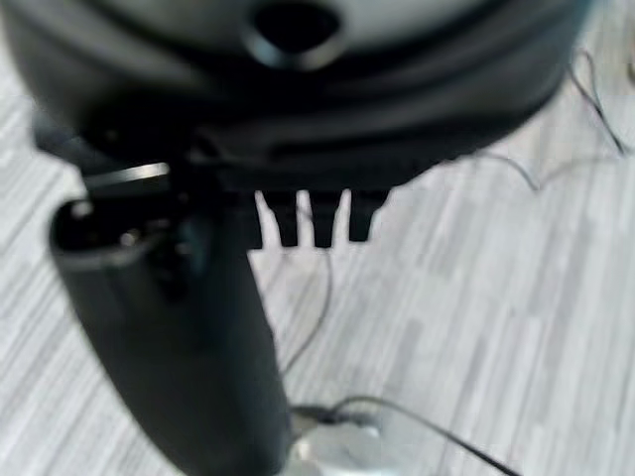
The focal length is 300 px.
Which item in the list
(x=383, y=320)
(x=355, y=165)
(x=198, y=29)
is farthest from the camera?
(x=383, y=320)

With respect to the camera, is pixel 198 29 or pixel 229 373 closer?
pixel 198 29

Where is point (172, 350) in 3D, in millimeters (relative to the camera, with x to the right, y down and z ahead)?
(-28, 19, 57)

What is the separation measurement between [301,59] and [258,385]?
7.1cm

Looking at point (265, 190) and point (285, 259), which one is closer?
point (265, 190)

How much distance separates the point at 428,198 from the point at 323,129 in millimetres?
800

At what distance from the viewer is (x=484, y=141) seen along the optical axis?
6.2 centimetres

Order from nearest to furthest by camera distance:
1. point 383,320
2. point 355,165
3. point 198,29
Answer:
point 198,29, point 355,165, point 383,320

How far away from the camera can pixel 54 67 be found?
45 millimetres

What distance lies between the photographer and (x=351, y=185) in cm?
7.0

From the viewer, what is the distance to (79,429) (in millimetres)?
611

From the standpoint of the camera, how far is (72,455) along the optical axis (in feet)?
1.97

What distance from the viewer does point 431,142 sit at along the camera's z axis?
0.06 m

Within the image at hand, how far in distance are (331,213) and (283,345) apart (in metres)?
0.62

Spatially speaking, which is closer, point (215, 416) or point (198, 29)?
point (198, 29)

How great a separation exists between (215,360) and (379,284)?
695 mm

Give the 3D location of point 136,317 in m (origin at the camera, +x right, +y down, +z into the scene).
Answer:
(-0.031, 0.012, 0.052)

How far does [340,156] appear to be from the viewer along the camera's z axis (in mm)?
61

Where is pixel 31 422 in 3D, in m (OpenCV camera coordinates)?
(-0.601, 0.367, 0.619)

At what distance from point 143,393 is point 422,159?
0.250ft

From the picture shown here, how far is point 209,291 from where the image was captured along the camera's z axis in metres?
0.06

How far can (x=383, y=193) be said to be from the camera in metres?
0.12

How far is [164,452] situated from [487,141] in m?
0.11
